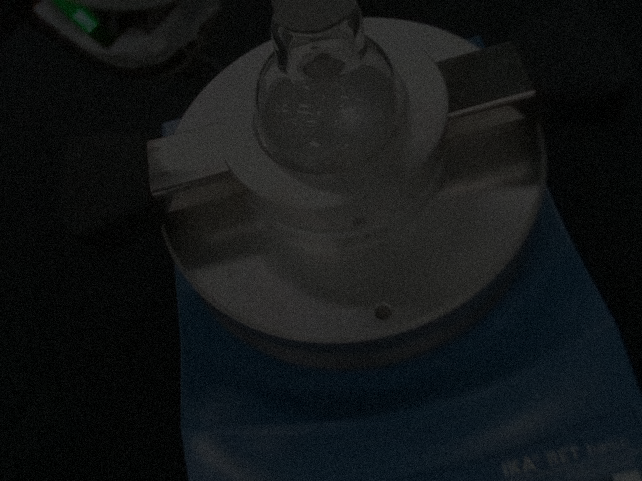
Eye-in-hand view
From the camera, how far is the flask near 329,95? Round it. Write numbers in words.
Eighteen centimetres.

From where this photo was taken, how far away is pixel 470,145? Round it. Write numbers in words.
Twenty-two centimetres.

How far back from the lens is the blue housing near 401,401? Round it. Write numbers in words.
Twenty-two centimetres.

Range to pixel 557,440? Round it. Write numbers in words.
Twenty-one centimetres.

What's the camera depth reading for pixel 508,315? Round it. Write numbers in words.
Twenty-three centimetres.

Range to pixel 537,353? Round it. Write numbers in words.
Twenty-two centimetres.

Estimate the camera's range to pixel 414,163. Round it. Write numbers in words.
Nineteen centimetres.

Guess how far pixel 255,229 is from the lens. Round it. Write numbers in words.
Twenty-two centimetres.

